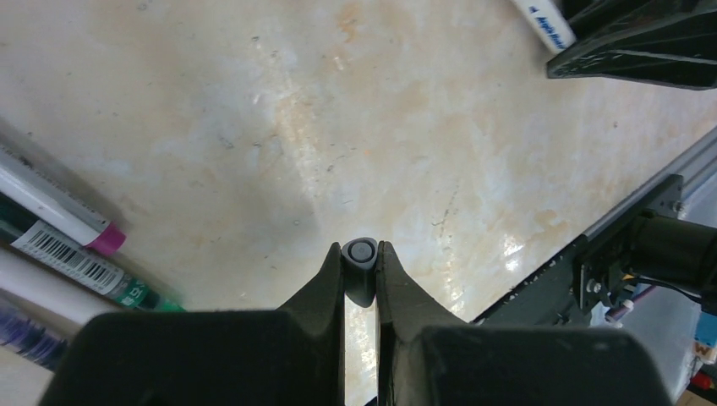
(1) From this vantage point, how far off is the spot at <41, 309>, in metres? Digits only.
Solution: 0.119
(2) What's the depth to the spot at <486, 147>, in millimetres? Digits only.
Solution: 222
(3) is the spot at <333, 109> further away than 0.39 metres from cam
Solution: No.
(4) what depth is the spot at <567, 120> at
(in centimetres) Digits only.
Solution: 26.3
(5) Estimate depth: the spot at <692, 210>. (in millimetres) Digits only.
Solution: 470
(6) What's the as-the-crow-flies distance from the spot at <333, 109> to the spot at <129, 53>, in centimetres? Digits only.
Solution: 7.6
